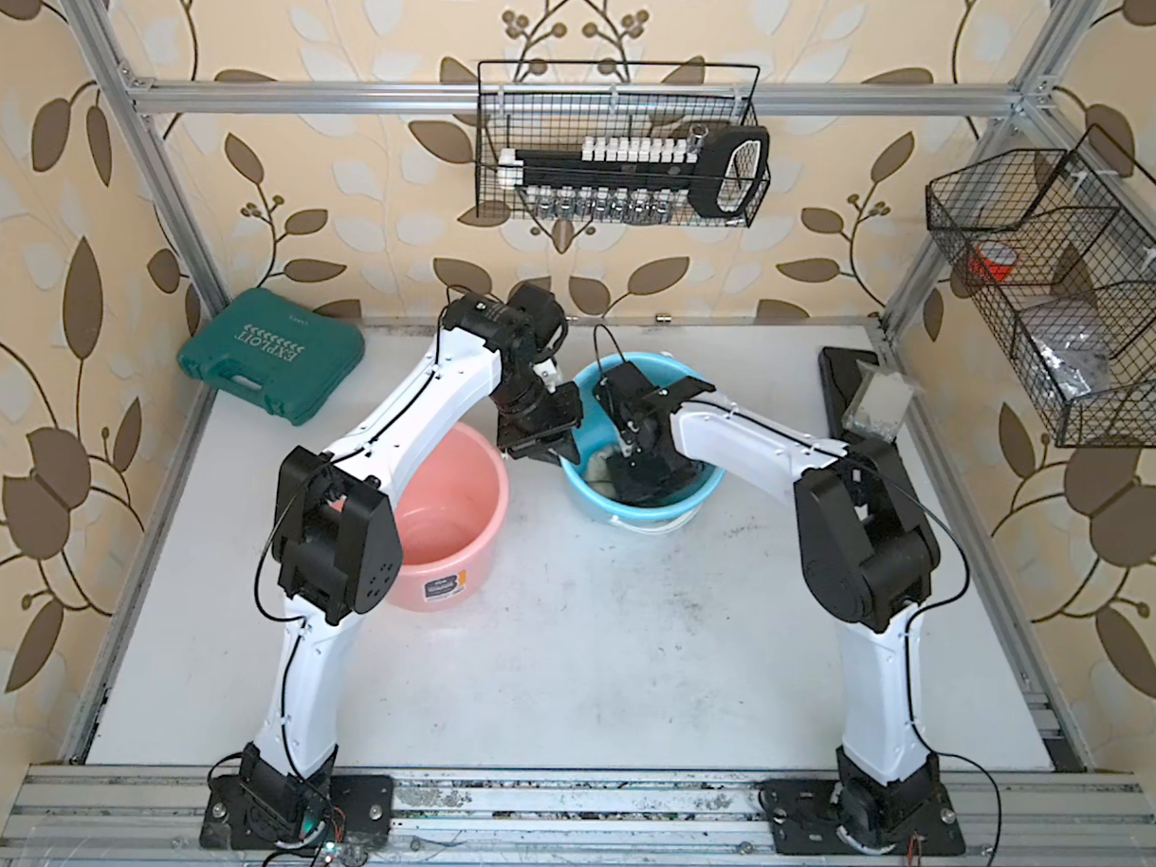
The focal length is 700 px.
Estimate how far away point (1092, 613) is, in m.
0.842
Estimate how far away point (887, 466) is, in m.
0.562
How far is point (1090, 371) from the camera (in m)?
0.726
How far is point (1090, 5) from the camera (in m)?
0.829
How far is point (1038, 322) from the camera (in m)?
0.723
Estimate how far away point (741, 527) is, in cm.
97.1
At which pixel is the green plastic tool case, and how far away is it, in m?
(287, 353), 1.116 m
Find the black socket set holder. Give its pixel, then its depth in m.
(599, 177), 0.857 m
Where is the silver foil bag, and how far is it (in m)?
(1078, 360), 0.735 m
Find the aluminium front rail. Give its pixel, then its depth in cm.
(55, 819), 76.1 cm
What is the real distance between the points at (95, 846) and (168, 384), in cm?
62.0
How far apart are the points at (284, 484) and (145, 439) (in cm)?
58.8
